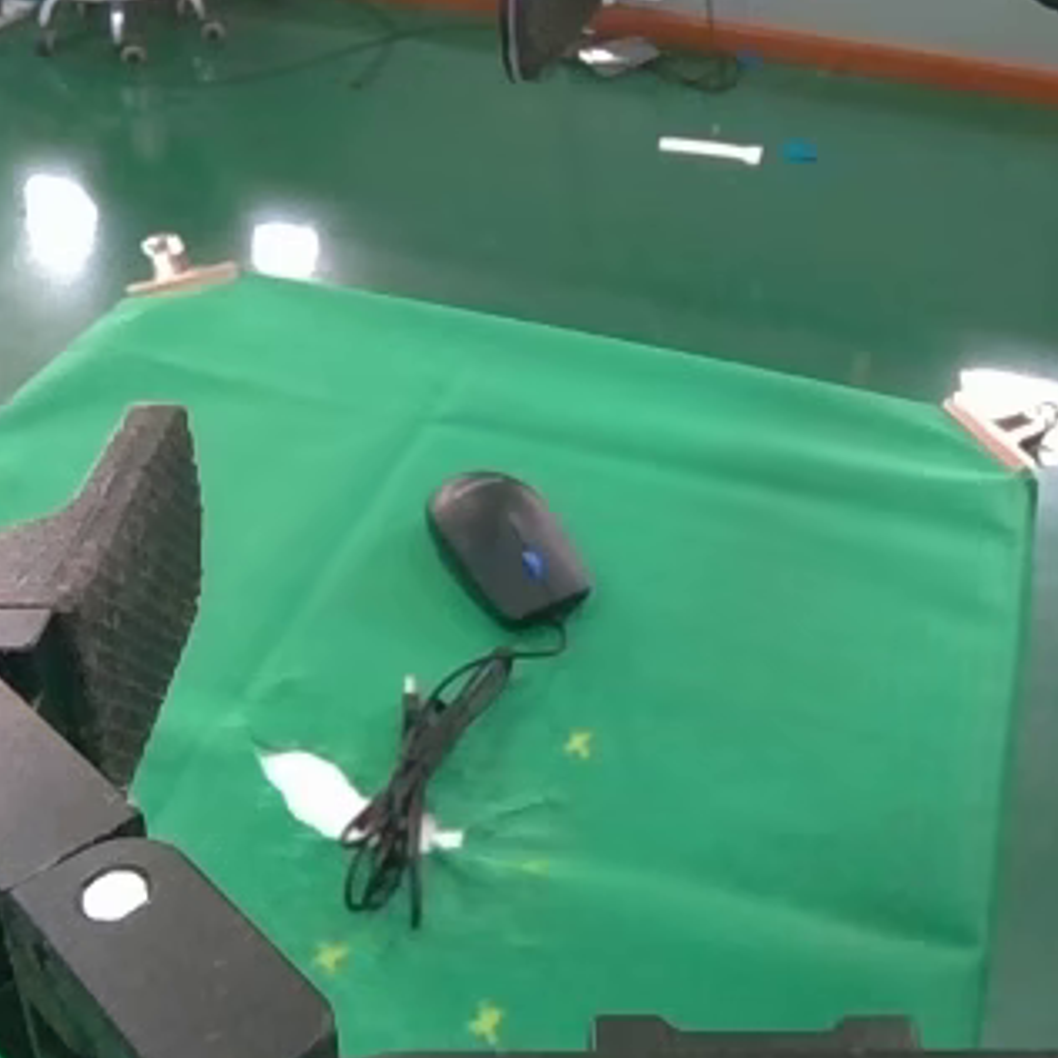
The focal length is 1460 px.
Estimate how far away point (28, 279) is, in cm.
271.1
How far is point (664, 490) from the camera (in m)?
0.82
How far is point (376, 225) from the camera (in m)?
2.89
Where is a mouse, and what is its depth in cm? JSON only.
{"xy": [507, 540], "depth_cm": 74.8}
